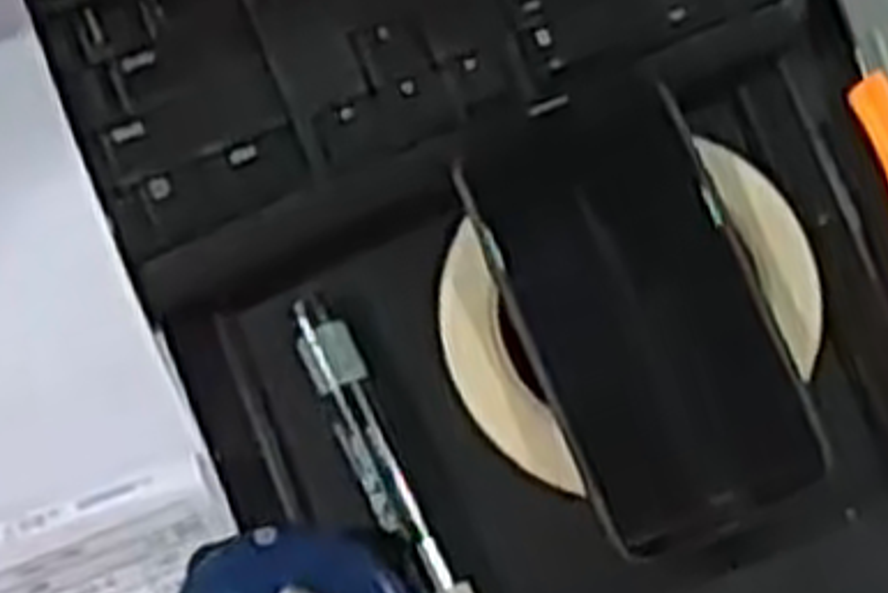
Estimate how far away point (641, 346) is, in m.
0.501
